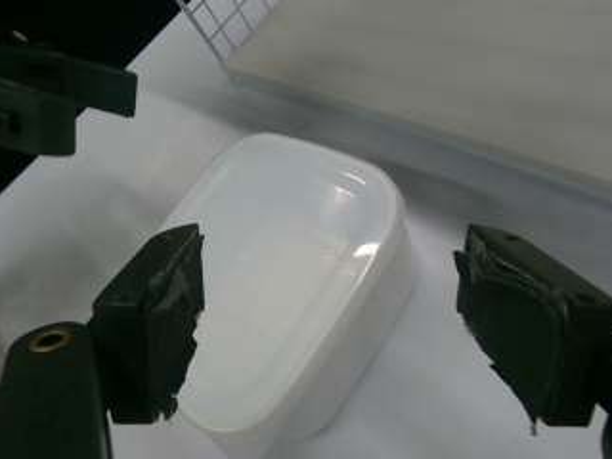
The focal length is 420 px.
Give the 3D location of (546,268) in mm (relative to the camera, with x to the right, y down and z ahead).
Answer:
(44, 7, 78)

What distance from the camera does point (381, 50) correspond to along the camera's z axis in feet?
0.933

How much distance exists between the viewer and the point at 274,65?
12.93 inches

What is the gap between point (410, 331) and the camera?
202 mm

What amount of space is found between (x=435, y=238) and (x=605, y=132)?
0.296 ft

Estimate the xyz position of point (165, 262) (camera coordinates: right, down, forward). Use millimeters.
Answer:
(-28, 7, 81)

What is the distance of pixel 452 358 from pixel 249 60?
0.920 feet

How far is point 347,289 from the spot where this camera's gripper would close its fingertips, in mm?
44

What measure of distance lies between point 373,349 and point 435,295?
0.131ft

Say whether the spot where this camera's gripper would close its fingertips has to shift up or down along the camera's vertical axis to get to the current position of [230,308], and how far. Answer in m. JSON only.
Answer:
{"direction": "down", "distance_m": 0.026}

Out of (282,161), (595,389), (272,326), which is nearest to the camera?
(595,389)

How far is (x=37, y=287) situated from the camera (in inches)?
13.35

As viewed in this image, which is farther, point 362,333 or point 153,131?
point 153,131

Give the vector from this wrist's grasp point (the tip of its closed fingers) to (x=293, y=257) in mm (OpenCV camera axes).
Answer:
(-11, 5, 58)

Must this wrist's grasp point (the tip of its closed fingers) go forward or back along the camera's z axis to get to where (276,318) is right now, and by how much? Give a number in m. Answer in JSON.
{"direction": "forward", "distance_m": 0.047}

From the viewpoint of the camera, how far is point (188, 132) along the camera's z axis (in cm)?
35.8

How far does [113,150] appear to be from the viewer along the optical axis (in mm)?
394

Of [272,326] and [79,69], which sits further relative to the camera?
[79,69]

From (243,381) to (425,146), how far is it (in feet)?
0.563

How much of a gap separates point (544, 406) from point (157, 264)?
0.245 ft

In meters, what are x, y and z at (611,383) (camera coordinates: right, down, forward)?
(0.049, 0.025, 0.068)

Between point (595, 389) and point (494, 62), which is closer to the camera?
point (595, 389)

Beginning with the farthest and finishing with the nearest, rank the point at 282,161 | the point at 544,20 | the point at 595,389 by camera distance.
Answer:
the point at 544,20
the point at 282,161
the point at 595,389

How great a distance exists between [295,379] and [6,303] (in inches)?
12.66

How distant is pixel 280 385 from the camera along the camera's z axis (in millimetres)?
146

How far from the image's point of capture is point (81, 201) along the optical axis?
0.373m

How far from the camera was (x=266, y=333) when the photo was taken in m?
0.158
